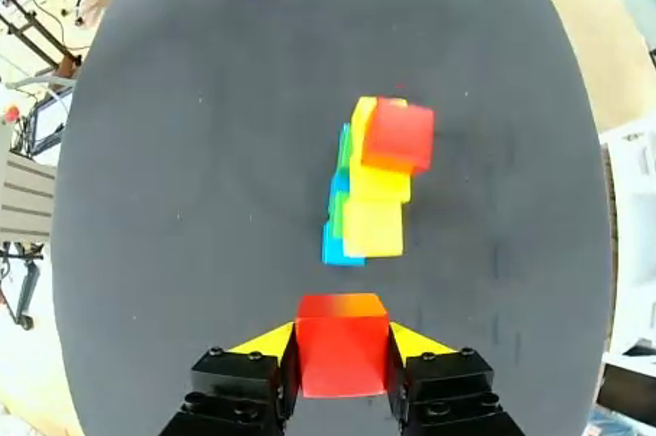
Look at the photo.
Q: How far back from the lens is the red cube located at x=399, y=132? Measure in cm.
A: It's roughly 14.1 centimeters from the lens.
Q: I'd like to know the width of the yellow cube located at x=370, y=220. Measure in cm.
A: My estimate is 3.1 centimeters.
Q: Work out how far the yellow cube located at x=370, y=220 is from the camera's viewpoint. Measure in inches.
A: It's about 6.5 inches away.
